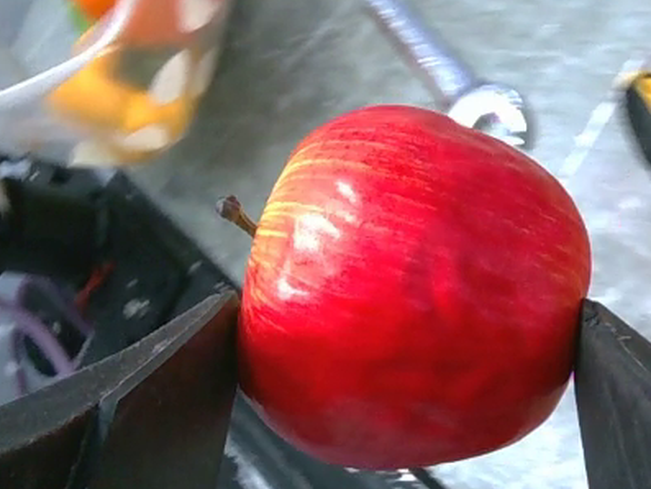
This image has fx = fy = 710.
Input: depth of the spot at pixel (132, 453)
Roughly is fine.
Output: 0.10 meters.
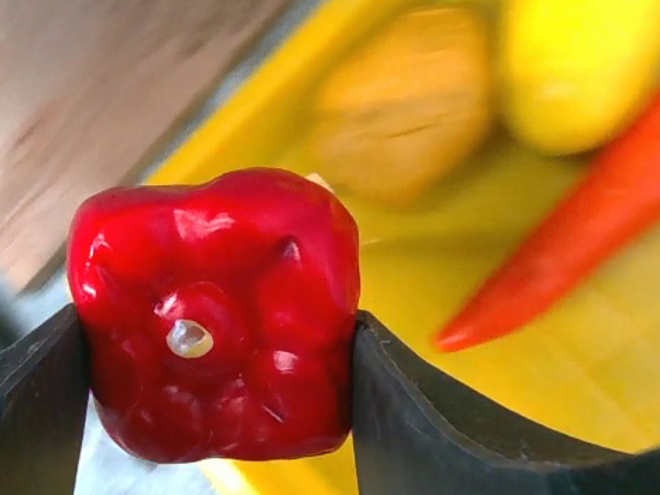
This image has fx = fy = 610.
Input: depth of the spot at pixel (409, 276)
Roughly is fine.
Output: 0.28 meters.
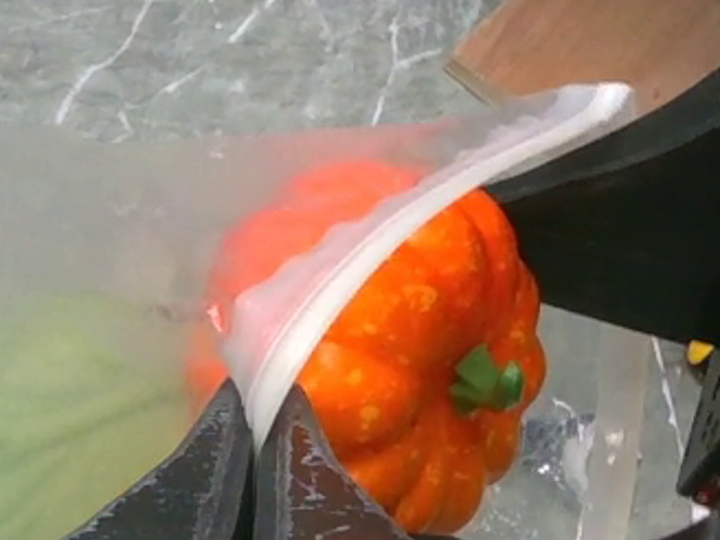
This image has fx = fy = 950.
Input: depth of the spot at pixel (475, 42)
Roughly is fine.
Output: 0.48 meters.
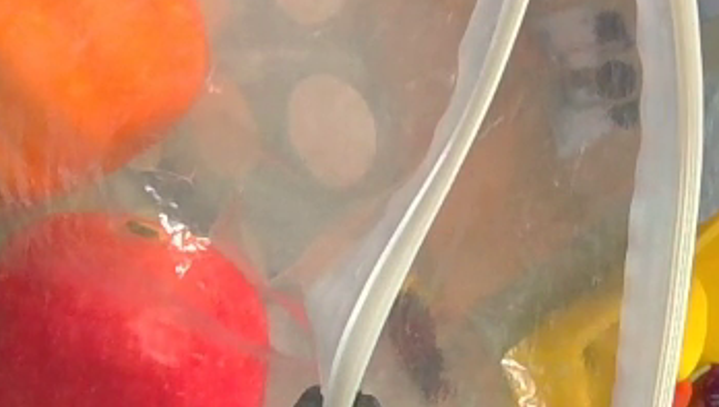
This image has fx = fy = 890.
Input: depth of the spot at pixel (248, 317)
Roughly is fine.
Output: 0.20 meters.
